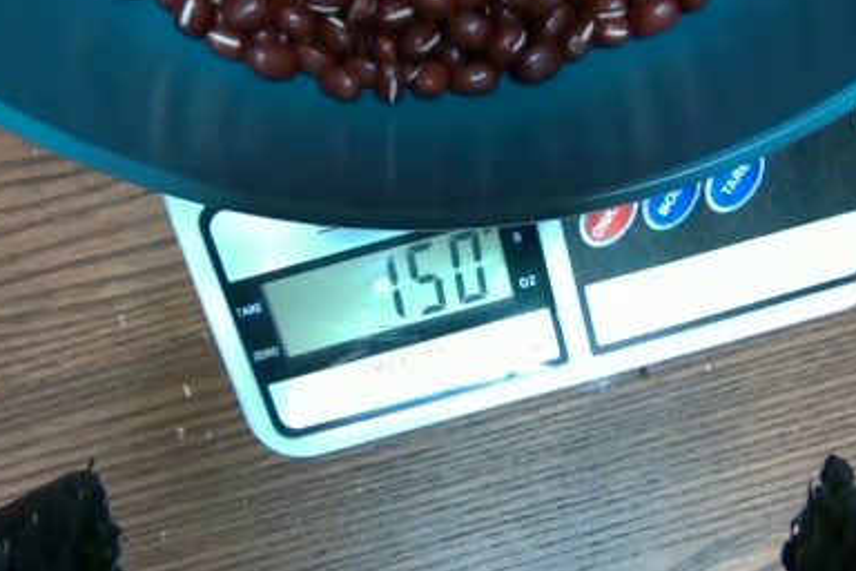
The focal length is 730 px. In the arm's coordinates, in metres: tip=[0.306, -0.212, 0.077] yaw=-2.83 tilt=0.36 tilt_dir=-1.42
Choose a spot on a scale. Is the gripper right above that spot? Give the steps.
Scale: at (391, 328)
Where the gripper would land: (448, 379)
Offset right in the image: about -0.013 m
Offset up in the image: about 0.013 m
Image right, in the arm's axes = (cos(yaw), sin(yaw)) = (cos(-2.83), sin(-2.83)) = (-0.952, -0.307)
Image up, in the arm's axes = (-sin(yaw), cos(yaw)) = (0.307, -0.952)
Move = offset right * image right + offset up * image up = -0.013 * (-0.952, -0.307) + 0.013 * (0.307, -0.952) = (0.016, -0.008) m
Goal = tip + move = (0.306, -0.212) + (0.016, -0.008) = (0.322, -0.220) m
Length of the move = sqrt(0.016^2 + (-0.008)^2) = 0.018 m
Lined up (within 0.02 m)? 0.018 < 0.02, so yes
